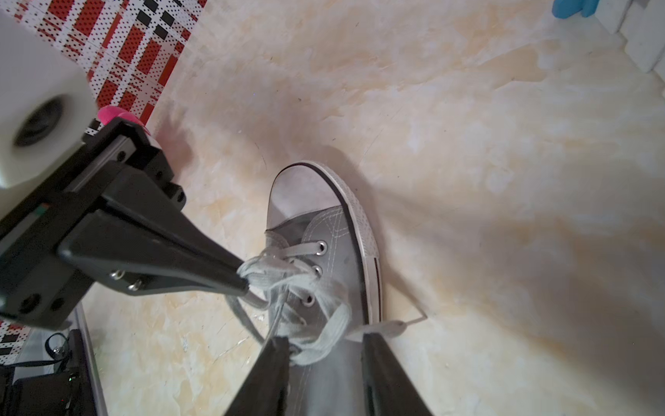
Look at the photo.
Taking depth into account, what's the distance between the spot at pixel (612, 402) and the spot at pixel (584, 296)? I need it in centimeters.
Estimated: 4.4 cm.
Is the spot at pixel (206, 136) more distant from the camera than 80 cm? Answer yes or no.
No.
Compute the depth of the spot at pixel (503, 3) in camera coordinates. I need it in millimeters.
Its depth is about 206 mm.
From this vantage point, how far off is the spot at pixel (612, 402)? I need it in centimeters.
I'd estimate 12.6 cm.
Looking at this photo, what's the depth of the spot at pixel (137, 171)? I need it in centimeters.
Roughly 13.0 cm from the viewpoint.
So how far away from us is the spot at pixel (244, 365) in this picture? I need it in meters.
Around 0.237 m.
